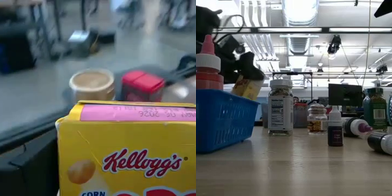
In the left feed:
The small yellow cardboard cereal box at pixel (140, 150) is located 3.5 centimeters from the end effector's fingertips.
